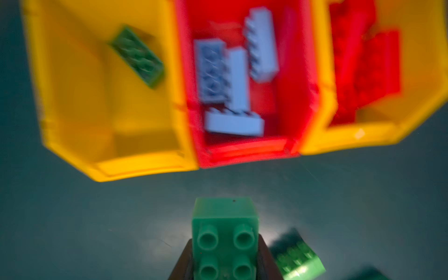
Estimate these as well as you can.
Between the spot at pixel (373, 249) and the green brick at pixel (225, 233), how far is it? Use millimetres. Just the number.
286
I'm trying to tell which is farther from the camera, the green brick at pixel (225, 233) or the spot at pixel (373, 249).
spot at pixel (373, 249)
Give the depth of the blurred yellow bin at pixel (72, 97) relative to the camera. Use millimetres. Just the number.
151
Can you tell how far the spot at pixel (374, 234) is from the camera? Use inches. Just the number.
8.9
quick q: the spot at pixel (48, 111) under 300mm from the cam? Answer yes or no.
Yes.
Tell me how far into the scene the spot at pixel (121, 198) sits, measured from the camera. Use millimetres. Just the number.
216
